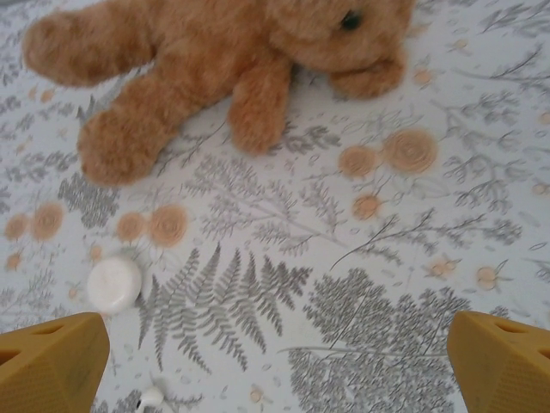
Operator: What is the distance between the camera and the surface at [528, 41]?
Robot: 262 millimetres, roughly.
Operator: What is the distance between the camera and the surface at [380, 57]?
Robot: 263 millimetres, roughly.
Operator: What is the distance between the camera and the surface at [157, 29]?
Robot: 273 millimetres, roughly.
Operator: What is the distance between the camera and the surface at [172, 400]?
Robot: 263 millimetres, roughly.
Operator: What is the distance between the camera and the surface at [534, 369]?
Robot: 65 millimetres, roughly.
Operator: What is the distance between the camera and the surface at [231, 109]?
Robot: 286 millimetres, roughly.
